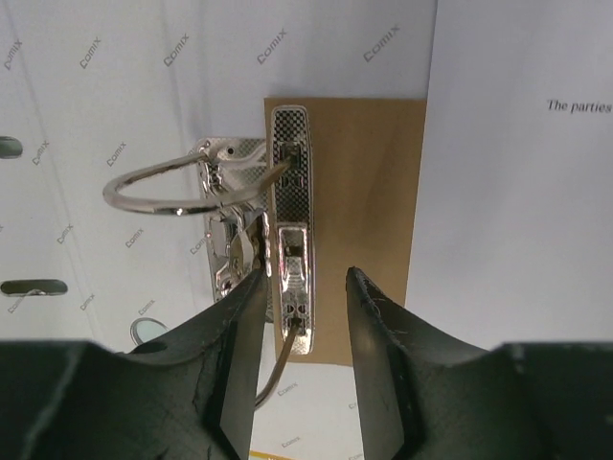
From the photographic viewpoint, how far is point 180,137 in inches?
6.39

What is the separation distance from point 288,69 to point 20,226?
173 mm

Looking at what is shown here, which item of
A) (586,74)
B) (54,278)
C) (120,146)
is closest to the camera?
(586,74)

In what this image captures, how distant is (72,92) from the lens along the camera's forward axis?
165 millimetres

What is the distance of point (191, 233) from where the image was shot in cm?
18.1

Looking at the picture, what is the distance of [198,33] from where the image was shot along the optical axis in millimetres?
143

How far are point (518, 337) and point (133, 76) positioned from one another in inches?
8.06

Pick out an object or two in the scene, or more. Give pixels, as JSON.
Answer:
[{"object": "metal ring clip", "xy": [231, 206]}]

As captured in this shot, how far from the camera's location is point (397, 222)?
6.06 inches

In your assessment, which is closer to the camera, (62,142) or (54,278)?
(62,142)

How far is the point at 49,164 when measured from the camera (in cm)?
18.3

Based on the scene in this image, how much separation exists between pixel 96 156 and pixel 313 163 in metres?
0.108

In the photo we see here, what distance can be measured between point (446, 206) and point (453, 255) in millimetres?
22

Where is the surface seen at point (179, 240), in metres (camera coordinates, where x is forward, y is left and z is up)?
(0.184, 0.062, 0.005)

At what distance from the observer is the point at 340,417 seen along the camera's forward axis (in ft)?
0.677

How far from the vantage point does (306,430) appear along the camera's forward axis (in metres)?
0.216

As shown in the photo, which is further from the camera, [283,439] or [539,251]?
[283,439]

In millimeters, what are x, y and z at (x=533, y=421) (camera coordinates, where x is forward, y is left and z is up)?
(31, -19, -14)
